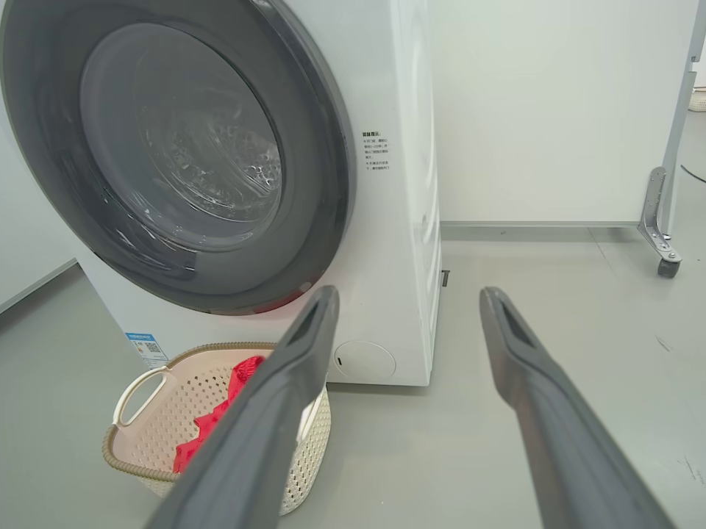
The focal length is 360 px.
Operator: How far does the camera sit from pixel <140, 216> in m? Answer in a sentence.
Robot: From the viewpoint of this photo, pixel <140, 216> is 0.559 m away.
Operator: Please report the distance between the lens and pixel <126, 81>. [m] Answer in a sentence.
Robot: The depth of pixel <126, 81> is 0.482 m.
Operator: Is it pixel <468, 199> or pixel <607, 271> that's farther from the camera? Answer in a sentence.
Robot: Comparing pixel <468, 199> with pixel <607, 271>, the object at greater depth is pixel <468, 199>.
